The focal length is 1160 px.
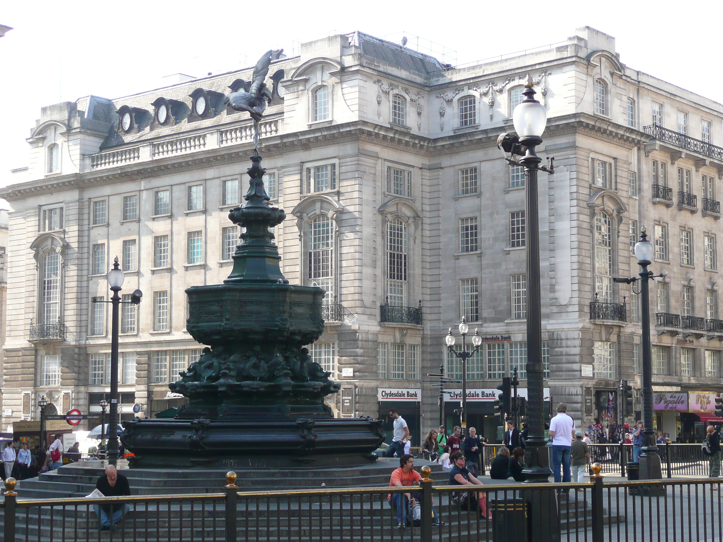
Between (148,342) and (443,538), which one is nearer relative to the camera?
(443,538)

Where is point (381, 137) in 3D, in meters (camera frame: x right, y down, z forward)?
(0.98, -6.66, 57.56)

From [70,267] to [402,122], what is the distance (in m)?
23.1

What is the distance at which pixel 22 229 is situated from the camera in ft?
238

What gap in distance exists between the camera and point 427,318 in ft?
199

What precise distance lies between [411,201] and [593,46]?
1194cm

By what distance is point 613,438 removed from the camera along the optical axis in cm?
5310

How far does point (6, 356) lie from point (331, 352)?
995 inches

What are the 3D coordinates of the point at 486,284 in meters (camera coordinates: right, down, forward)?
(6.32, 0.66, 58.33)

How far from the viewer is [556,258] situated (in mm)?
55526

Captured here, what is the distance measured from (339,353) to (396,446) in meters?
27.8

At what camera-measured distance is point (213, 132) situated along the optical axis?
6275cm

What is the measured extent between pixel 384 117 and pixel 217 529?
44525 mm

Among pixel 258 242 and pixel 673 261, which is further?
pixel 673 261

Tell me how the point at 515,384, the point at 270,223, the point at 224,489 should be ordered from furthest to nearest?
the point at 515,384 → the point at 270,223 → the point at 224,489

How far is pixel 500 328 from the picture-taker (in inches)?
2268

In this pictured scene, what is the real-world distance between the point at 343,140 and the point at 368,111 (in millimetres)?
1887

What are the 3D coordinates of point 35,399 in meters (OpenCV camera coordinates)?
(-19.81, 7.82, 70.27)

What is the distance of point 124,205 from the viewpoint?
222ft

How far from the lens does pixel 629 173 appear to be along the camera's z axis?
59.0m

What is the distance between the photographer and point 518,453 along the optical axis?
2134cm

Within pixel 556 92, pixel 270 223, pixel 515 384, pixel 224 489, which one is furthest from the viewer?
pixel 556 92

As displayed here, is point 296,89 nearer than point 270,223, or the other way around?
point 270,223
